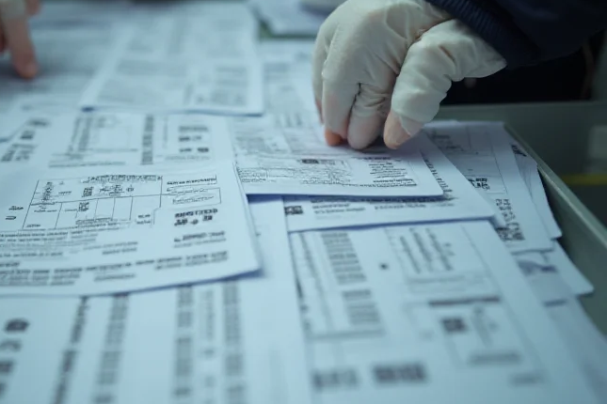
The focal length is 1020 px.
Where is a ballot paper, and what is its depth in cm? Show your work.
Pixel: (429, 334)
Endpoints: (299, 284), (596, 399)
Apparent size = √((596 - 299)² + (399 - 284)²) = 318 px
True size ≈ 16.1 cm
Distance = focal length · true size / apparent size = 1020 · 16.1 / 318 = 51.6 cm
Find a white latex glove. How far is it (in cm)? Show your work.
Pixel: (391, 64)
Endpoints: (318, 105), (463, 24)
Apparent size = √((463 - 318)² + (105 - 24)²) = 166 px
True size ≈ 10.6 cm
Distance = focal length · true size / apparent size = 1020 · 10.6 / 166 = 65.1 cm
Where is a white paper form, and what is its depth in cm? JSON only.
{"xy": [108, 232], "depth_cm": 59.6}
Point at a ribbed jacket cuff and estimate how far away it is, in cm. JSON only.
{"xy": [463, 6], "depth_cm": 62.8}
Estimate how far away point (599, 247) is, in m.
0.573
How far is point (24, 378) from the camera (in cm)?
50.5
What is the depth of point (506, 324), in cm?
52.1
